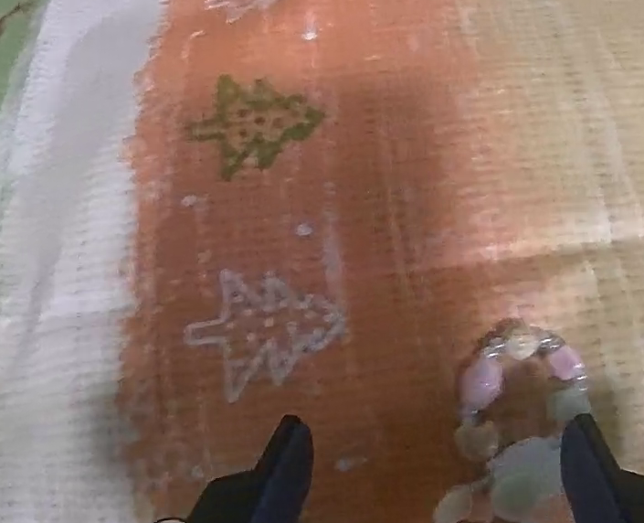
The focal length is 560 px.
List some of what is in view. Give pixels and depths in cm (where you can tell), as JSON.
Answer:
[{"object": "striped cloth", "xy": [337, 56], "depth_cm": 18.1}, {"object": "pastel pink-and-green bead bracelet", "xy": [508, 445]}]

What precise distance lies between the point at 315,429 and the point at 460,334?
45 mm

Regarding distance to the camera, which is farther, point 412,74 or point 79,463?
point 412,74

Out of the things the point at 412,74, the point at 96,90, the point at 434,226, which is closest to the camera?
the point at 434,226

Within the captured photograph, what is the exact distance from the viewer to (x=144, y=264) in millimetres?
163

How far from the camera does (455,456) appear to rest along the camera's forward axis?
129mm

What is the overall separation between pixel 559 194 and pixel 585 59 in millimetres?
54

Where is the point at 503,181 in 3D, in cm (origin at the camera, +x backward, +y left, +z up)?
(-15.4, -5.1, 2.3)

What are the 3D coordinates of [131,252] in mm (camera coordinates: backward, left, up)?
(-165, 59, 3)

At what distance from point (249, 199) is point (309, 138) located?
26 mm

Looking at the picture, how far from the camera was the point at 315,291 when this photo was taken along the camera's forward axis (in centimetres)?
15.1

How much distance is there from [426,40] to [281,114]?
5.4 cm

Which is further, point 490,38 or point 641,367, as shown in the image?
point 490,38

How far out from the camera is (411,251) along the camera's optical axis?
0.496ft

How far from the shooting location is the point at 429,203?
156 millimetres

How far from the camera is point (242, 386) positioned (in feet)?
0.472

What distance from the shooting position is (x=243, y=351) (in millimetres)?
147

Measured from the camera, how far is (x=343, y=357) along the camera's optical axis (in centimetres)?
14.3
